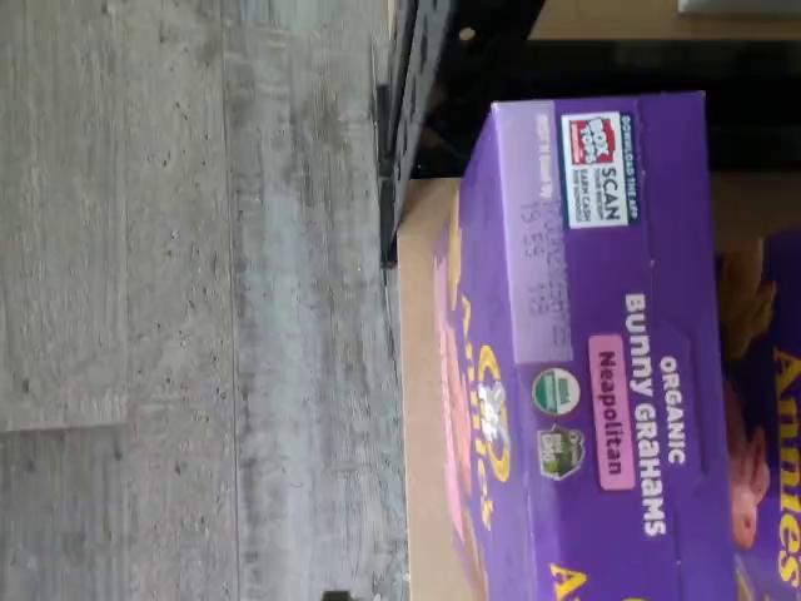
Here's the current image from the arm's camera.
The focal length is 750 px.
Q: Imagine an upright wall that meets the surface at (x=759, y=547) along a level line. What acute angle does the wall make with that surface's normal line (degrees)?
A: Approx. 89°
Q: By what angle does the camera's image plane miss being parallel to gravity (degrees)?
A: Approx. 81°
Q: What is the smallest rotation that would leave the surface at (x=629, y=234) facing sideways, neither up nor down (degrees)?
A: Approx. 88°
